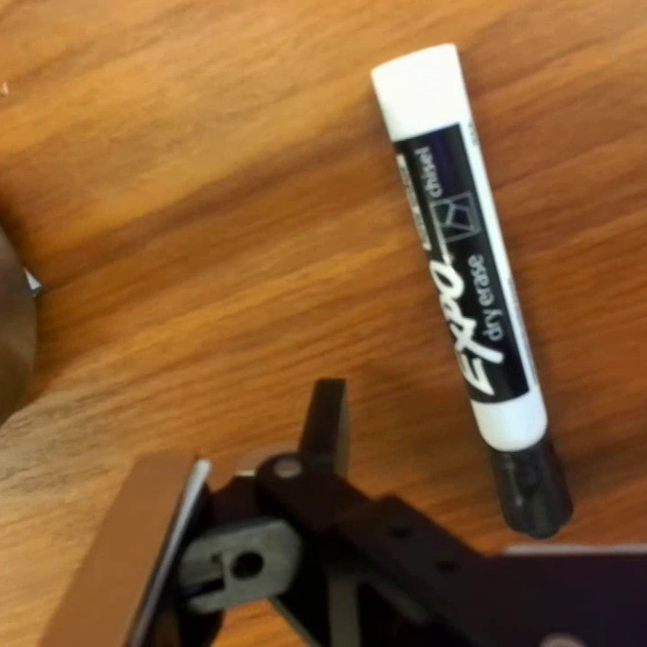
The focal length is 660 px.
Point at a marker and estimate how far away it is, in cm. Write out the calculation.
Pixel: (456, 226)
Endpoints: (440, 304), (514, 286)
Span in the image = √((514 − 440)² + (304 − 286)²) = 76 px
Physical span ≈ 1.8 cm
Distance from the camera = focal length × physical span / span in the image = 660 × 1.8 / 76 = 15.6 cm
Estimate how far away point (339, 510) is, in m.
0.10
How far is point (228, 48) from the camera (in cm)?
15.5
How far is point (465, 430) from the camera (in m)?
0.18
